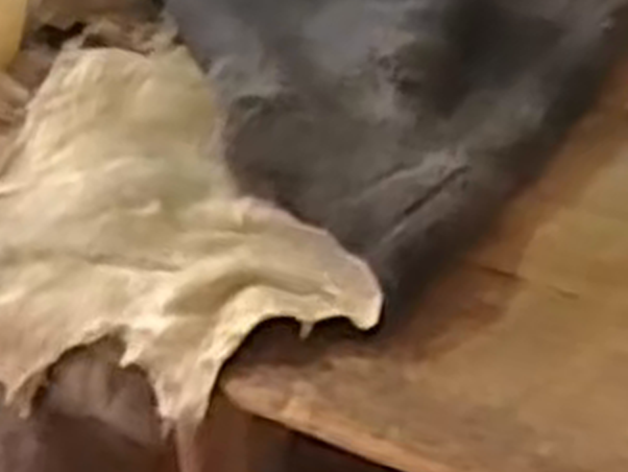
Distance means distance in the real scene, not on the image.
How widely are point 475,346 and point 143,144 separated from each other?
0.223 m

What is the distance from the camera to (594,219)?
2.350 feet

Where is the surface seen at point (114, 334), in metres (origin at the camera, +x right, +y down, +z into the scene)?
(-0.095, 0.047, 0.625)

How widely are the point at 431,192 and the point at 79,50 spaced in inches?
9.64

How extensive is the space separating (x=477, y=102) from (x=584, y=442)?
0.739 ft

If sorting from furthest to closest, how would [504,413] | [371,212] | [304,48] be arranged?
1. [304,48]
2. [371,212]
3. [504,413]

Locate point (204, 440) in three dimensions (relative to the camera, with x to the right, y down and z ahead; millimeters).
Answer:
(-80, 149, 957)

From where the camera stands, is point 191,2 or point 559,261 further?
point 191,2

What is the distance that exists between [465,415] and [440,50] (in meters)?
0.255

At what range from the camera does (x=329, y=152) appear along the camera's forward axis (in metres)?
0.690

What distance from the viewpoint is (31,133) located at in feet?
2.393

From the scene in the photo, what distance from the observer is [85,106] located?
0.746 m

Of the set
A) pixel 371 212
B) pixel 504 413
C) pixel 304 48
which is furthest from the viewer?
pixel 304 48

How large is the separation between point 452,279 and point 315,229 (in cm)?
7.5

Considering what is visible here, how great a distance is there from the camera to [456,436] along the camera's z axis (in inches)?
23.03

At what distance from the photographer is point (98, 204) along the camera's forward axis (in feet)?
2.281

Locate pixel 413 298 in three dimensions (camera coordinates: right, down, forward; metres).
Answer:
(0.049, 0.031, 0.647)

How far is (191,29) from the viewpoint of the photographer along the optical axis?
0.791 meters

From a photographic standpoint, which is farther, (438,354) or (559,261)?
(559,261)

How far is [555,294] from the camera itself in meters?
0.670

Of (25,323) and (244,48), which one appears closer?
(25,323)

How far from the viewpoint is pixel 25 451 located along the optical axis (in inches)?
42.42

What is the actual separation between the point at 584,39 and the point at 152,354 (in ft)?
1.123
